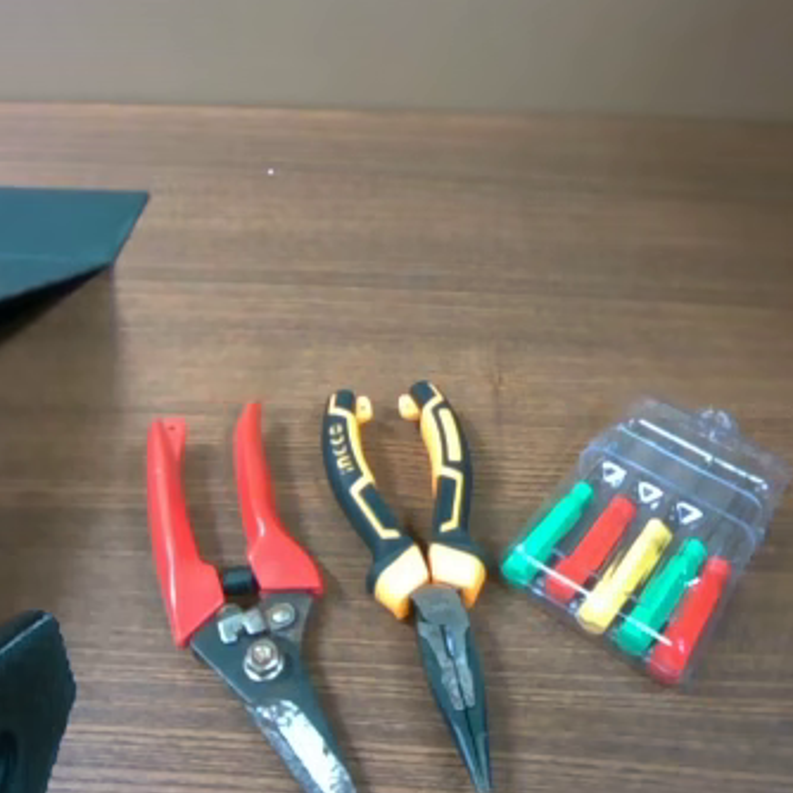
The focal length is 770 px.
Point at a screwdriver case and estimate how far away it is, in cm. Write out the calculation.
Pixel: (627, 556)
Opposite edges: (575, 470), (739, 578)
Apparent size = √((739 - 575)² + (578 - 470)²) = 196 px
Actual size ≈ 7.2 cm
Distance from the camera = focal length · actual size / apparent size = 770 · 7.2 / 196 = 28.3 cm
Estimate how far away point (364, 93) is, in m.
0.579
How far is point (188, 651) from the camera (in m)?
0.252
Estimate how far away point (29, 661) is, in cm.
8.6
